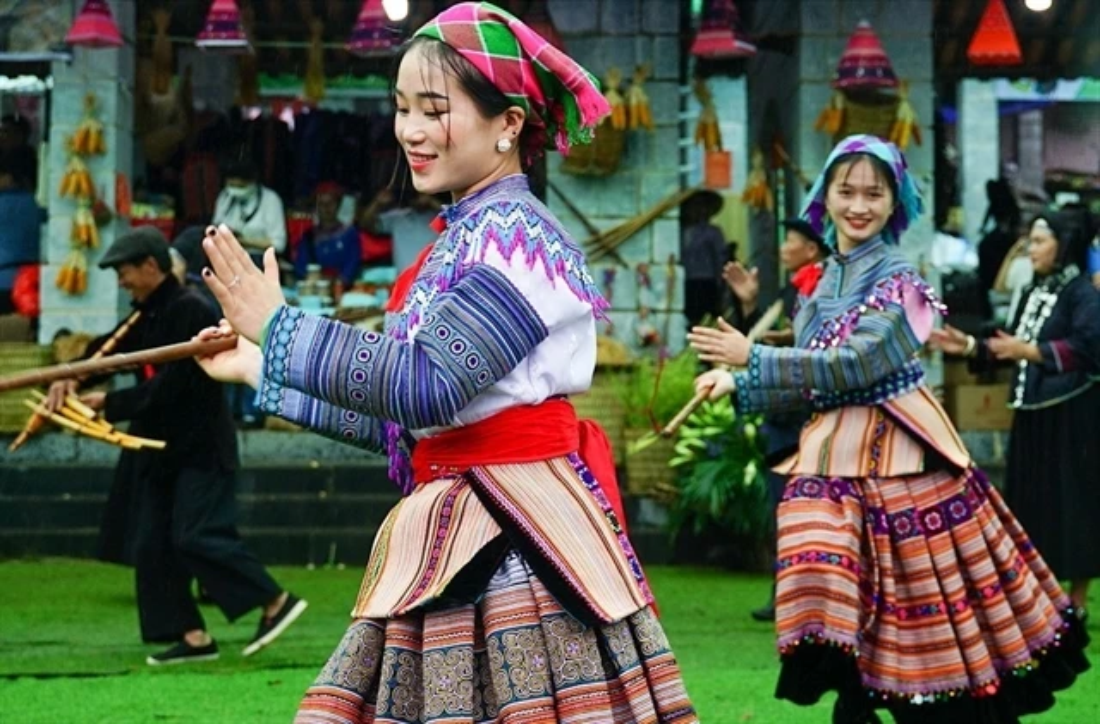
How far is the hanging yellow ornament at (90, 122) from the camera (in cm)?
1355.5
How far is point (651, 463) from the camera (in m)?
12.383
